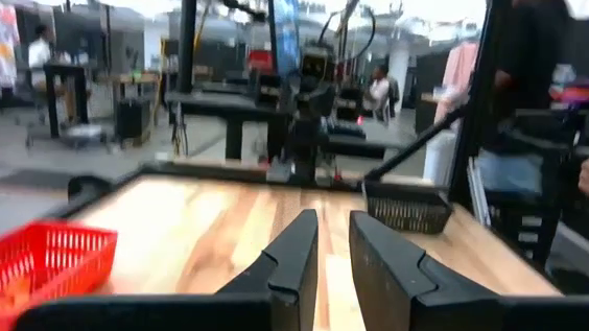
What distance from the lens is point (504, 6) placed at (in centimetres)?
64.5

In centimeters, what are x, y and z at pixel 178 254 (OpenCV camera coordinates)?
(-16.0, 12.2, 46.9)

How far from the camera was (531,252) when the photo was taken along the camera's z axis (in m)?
0.763

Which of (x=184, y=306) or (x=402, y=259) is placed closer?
(x=184, y=306)

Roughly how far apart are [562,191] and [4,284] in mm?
990

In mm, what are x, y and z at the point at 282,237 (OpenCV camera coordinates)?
(-3, 18, 84)

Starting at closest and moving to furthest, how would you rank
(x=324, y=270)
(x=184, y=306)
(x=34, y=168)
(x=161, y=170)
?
(x=184, y=306)
(x=324, y=270)
(x=161, y=170)
(x=34, y=168)

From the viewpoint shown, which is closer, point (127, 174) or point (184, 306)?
point (184, 306)

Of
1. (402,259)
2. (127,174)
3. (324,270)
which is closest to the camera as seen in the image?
(402,259)

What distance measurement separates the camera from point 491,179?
2.647 ft

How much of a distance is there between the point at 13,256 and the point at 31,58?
4.721 metres

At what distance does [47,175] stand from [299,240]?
3.714m

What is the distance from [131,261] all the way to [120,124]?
4.248 m

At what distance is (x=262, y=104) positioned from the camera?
620 millimetres

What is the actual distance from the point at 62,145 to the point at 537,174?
4.691 m

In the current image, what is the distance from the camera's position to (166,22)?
176.16 inches

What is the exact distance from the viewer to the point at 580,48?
100.59 inches

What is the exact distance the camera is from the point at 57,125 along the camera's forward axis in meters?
4.189

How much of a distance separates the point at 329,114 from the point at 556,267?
2.504 metres

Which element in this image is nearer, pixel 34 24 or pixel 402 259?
pixel 402 259

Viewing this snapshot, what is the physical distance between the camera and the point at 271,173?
788 millimetres

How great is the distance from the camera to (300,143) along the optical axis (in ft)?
2.413

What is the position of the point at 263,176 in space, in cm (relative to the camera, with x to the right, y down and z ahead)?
(-7.2, 2.7, 79.5)
